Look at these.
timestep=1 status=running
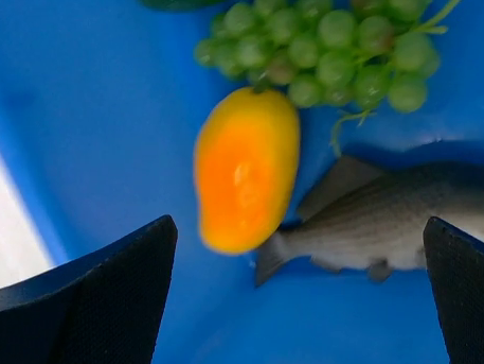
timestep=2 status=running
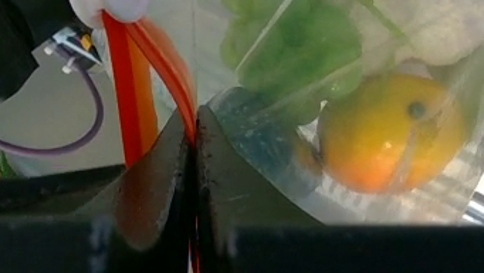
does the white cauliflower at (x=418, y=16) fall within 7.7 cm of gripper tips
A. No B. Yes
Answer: A
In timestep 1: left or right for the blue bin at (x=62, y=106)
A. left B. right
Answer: A
